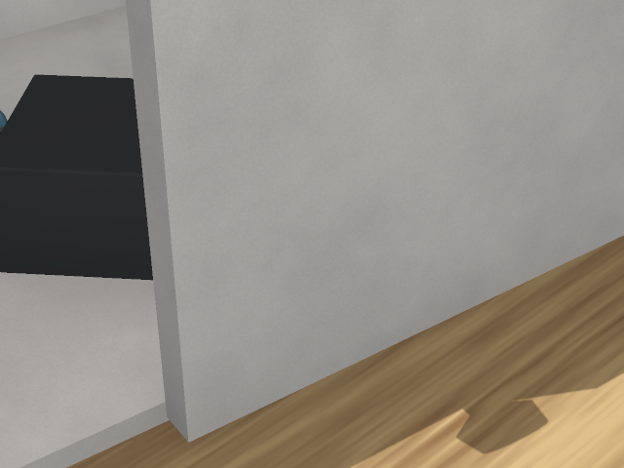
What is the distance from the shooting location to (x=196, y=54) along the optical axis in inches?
11.87

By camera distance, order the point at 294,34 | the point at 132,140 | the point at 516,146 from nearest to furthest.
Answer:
1. the point at 294,34
2. the point at 516,146
3. the point at 132,140

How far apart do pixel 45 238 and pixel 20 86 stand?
15.2 centimetres

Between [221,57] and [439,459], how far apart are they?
148 mm

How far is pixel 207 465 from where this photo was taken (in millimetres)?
369

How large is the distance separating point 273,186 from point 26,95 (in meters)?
0.15

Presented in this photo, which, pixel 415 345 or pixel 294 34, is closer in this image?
pixel 294 34

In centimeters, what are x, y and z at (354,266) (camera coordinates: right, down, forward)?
(1.4, 1.0, 37.9)

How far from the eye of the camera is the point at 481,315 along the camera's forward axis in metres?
0.43

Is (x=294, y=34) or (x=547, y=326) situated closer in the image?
(x=294, y=34)

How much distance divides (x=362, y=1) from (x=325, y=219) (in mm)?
70

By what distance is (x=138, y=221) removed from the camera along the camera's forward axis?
416mm

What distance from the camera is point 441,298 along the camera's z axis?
16.32 inches

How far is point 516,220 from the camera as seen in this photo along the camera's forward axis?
418 millimetres

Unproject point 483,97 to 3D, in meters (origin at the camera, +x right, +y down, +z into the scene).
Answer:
(0.054, -0.043, 0.375)

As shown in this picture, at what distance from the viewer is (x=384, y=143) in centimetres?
35.9

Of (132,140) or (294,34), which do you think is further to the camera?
(132,140)

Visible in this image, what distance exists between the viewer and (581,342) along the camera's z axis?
0.42 metres

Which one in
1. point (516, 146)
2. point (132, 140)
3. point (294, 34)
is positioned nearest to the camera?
point (294, 34)

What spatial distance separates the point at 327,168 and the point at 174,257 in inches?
2.11

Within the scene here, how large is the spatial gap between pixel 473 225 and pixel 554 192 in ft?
0.13

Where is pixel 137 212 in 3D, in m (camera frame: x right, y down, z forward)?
(-0.061, -0.008, 0.414)

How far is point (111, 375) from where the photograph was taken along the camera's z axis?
1.280 feet
